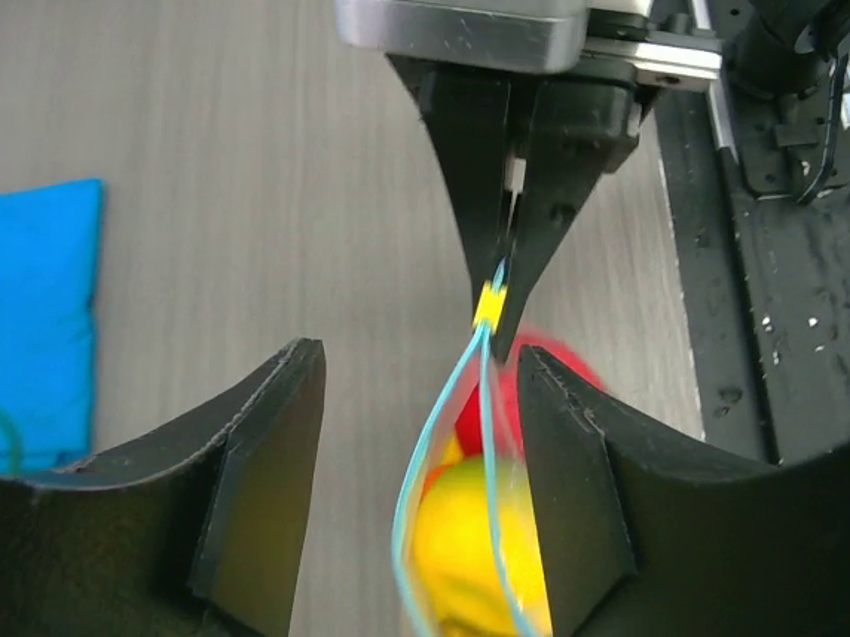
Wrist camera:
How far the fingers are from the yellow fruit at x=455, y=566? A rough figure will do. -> 126 mm.
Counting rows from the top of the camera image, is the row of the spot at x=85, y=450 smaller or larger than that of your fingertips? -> Larger.
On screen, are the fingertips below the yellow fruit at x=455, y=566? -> No.
